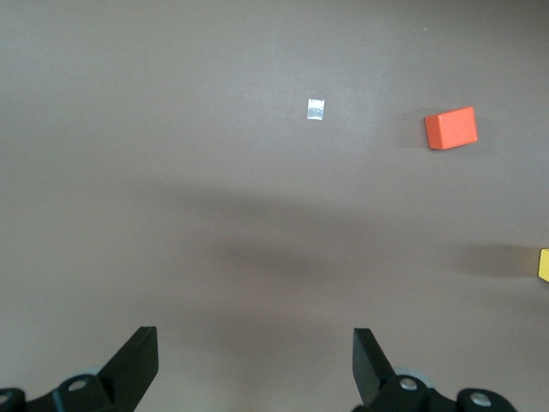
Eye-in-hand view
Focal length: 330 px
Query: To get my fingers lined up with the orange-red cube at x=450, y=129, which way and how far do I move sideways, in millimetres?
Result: right: 254 millimeters
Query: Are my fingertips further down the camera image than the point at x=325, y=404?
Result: no
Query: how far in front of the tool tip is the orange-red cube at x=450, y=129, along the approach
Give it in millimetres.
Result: approximately 314 millimeters
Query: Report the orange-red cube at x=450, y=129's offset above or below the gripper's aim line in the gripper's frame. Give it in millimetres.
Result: up: 148 millimeters
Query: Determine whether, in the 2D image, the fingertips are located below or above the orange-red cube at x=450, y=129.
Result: below
